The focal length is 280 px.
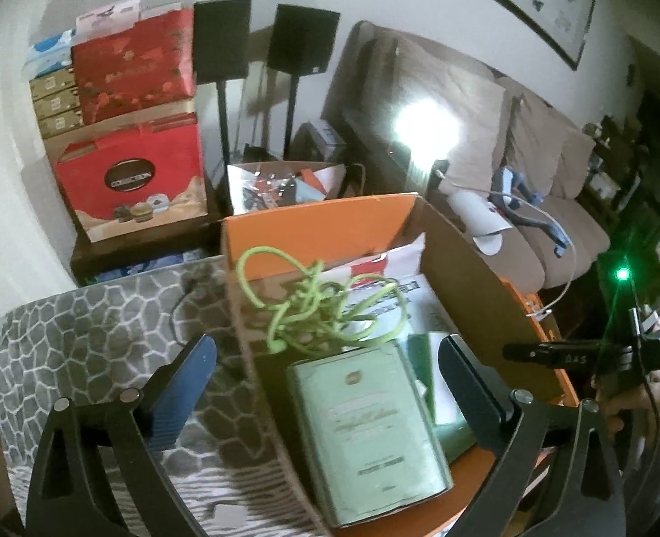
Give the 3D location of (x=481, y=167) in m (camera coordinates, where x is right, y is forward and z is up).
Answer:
(0.575, 0.896, 0.375)

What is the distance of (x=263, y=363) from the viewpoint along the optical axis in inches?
9.79

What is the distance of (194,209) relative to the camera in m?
0.587

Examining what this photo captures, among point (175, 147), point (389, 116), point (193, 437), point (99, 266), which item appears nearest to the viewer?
point (193, 437)

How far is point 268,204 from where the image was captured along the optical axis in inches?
25.30

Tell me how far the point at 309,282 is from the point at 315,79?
94.1 cm

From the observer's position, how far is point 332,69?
0.835m

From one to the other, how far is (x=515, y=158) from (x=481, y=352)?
3.754ft

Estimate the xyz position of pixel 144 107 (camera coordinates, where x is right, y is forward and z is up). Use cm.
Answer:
(-38.9, 41.6, 33.2)

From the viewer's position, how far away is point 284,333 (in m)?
0.249

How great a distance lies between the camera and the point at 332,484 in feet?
0.442

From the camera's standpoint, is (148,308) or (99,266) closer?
(148,308)

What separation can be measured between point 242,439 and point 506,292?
0.293 m

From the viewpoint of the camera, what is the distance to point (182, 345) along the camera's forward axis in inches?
9.64

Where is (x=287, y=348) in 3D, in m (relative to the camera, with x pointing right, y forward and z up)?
(-0.041, 0.263, -0.078)

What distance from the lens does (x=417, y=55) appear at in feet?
2.159

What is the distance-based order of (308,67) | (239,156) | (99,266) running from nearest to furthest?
(99,266)
(308,67)
(239,156)

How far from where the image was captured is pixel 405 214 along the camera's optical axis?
1.124 feet

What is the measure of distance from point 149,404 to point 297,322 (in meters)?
0.171

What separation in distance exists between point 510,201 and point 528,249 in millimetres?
213

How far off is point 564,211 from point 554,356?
5.126 ft

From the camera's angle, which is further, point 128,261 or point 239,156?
point 239,156

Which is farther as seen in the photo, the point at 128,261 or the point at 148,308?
the point at 128,261
